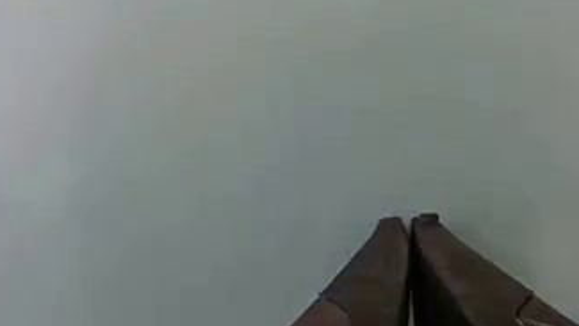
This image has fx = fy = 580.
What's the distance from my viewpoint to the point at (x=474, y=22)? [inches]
Roughly 3.9 inches.

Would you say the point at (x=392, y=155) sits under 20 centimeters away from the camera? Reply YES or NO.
YES

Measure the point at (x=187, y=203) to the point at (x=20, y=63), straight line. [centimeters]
About 4.2 centimeters apart.

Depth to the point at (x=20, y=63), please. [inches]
That's 4.5 inches.

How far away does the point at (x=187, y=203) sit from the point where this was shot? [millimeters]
It's 109 millimeters away.

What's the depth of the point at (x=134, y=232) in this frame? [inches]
It's 4.3 inches away.

